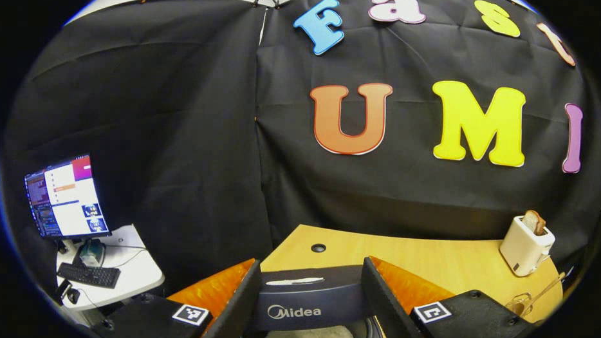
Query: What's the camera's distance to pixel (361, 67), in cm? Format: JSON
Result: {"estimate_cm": 62.0}
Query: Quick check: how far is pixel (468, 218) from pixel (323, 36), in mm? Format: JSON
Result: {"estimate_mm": 937}
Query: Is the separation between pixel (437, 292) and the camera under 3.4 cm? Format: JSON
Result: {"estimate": false}
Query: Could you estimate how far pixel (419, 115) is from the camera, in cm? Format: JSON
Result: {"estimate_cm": 54.2}
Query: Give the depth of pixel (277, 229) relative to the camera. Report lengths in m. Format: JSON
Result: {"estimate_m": 0.961}
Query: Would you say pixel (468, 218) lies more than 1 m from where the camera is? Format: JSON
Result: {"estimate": false}
